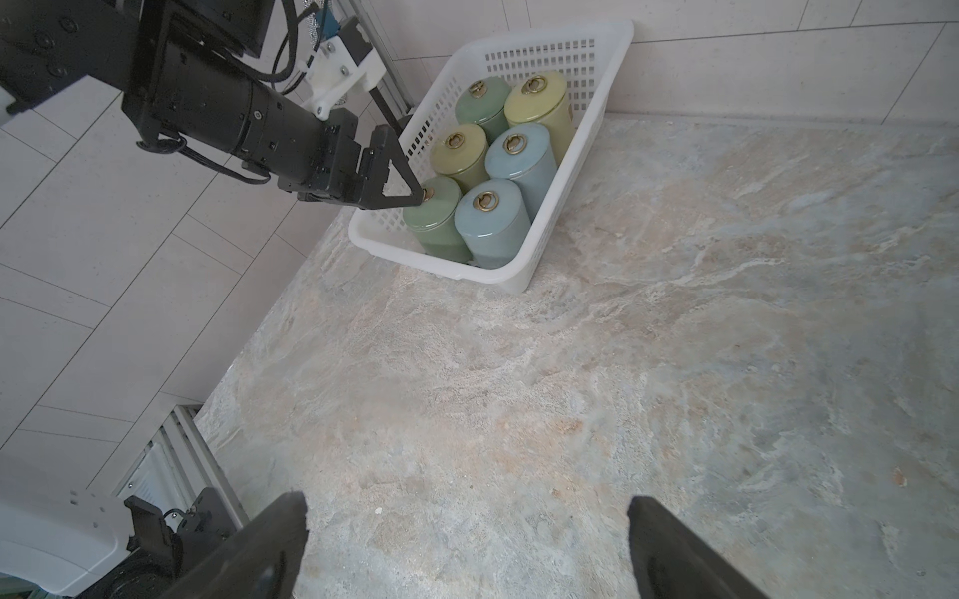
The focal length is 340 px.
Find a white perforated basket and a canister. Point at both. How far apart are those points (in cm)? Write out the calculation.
White perforated basket: at (584, 51), depth ≈ 45.1 cm
Canister: at (491, 217), depth ≈ 37.8 cm
Difference across the image ≈ 26.4 cm
Depth difference = 45.1 - 37.8 = 7.3 cm
Straight-line distance = sqrt(difference across the image^2 + depth difference^2) = sqrt(26.4^2 + 7.3^2) = 27.4 cm
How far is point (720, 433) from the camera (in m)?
0.29
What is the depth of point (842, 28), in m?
0.32
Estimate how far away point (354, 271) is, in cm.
59.8
